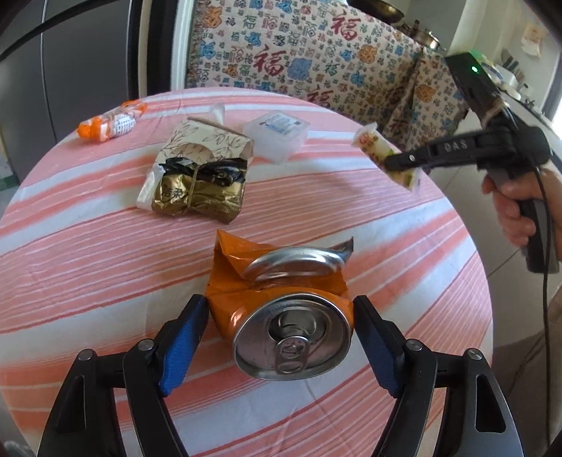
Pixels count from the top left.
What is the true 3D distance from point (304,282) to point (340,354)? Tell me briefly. Just about 41 mm.
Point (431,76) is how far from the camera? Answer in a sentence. I'd estimate 688 mm.
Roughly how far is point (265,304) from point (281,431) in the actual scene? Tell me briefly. About 85 mm.
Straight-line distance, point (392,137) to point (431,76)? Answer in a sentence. I'd say 386 mm.
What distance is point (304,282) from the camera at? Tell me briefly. Somewhere near 104 mm.
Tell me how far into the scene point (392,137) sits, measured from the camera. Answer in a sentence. I'd estimate 970 mm.
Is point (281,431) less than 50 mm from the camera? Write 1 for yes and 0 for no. 0
